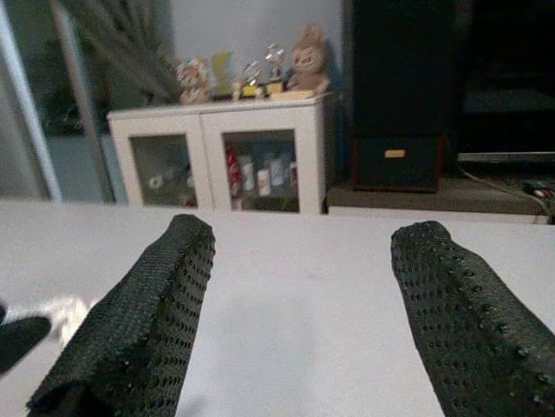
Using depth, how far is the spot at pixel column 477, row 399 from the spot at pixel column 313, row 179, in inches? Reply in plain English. The actual distance between the spot at pixel column 477, row 399 and the spot at pixel column 313, row 179 is close to 39.6 inches.
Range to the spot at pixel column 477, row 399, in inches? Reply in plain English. In camera coordinates, the spot at pixel column 477, row 399 has a depth of 2.5 inches.
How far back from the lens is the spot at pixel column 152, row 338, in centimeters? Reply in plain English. The camera is separated from the spot at pixel column 152, row 338 by 6.0 centimeters.
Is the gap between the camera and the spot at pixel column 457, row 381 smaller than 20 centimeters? Yes.
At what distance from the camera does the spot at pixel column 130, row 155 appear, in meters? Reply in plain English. The camera sees the spot at pixel column 130, row 155 at a depth of 1.241 meters.
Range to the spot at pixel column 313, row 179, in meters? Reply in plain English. The estimated depth of the spot at pixel column 313, row 179 from the camera is 1.061 meters.
